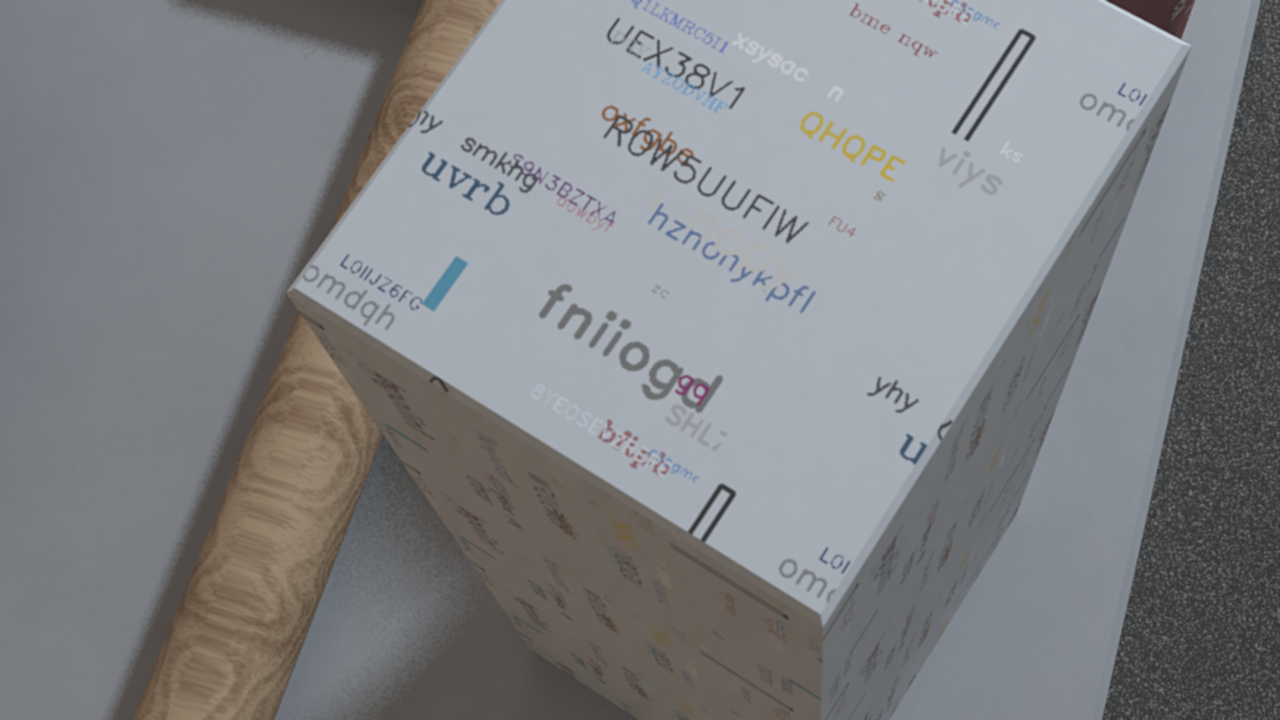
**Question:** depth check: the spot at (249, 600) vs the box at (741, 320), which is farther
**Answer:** the spot at (249, 600)

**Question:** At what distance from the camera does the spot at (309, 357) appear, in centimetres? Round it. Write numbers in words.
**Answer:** forty centimetres

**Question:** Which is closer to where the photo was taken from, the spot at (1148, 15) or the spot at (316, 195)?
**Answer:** the spot at (1148, 15)

